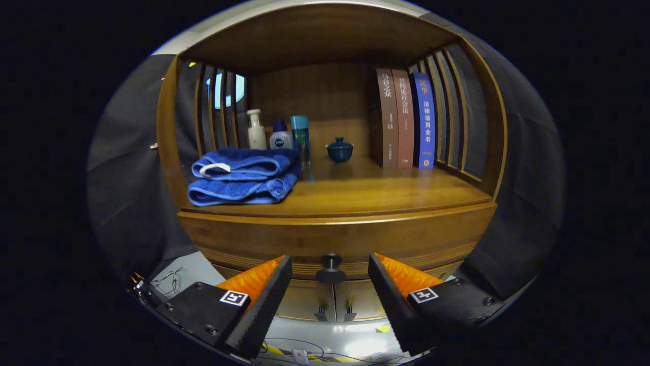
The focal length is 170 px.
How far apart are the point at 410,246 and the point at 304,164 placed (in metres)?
0.30

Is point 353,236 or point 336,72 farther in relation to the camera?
point 336,72

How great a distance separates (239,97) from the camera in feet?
1.24

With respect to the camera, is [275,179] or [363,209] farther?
[275,179]

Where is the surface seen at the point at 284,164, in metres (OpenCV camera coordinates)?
(-0.068, -0.045, 0.248)

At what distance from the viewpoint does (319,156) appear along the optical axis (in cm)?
49.7

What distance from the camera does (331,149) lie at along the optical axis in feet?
1.26

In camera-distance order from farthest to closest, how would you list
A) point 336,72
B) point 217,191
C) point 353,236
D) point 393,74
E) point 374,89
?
point 336,72, point 374,89, point 393,74, point 217,191, point 353,236

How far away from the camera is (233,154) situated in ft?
0.95

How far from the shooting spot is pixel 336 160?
40.1 cm

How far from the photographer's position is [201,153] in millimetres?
265

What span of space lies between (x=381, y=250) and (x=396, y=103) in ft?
1.04

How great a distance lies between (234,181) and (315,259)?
17.0 cm

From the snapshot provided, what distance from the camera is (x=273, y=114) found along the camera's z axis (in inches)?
17.86

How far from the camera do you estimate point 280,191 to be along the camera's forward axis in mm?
221

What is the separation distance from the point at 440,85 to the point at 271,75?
49.3 centimetres

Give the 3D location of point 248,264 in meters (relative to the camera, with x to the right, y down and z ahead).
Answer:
(-0.130, 0.138, 0.222)

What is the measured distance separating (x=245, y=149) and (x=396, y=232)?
33.2cm

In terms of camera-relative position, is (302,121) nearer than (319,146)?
Yes

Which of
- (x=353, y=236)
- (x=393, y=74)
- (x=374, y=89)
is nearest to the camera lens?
(x=353, y=236)

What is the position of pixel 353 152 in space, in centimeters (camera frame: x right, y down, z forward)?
(7.7, -13.4, 49.9)

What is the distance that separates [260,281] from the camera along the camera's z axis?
0.09 meters

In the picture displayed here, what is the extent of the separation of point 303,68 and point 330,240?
0.54 meters
